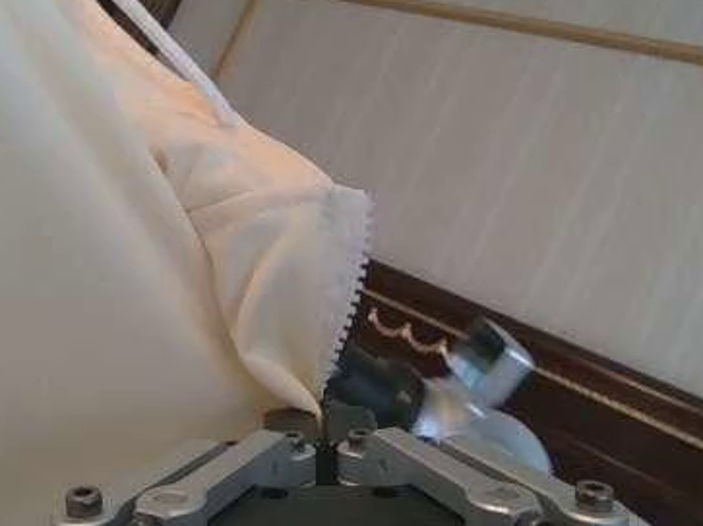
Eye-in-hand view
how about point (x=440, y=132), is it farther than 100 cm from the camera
yes
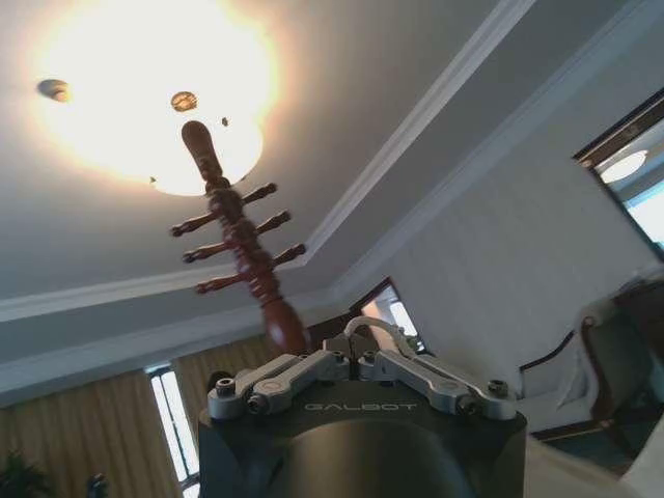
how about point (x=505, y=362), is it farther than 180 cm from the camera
yes
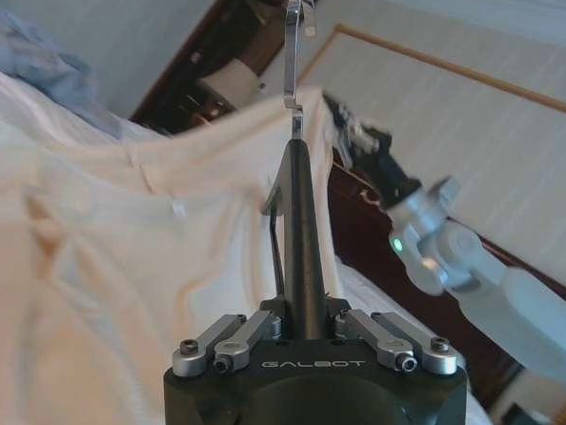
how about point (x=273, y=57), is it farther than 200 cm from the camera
yes
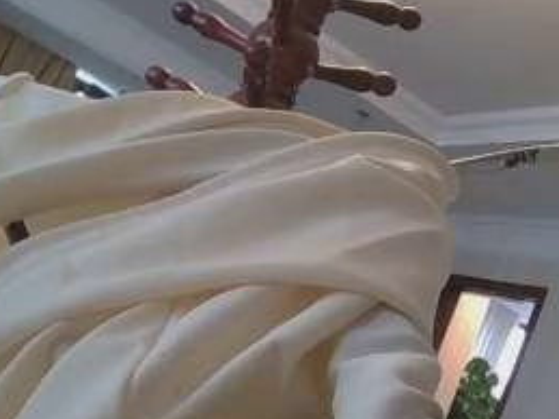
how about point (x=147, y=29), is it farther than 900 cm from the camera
no
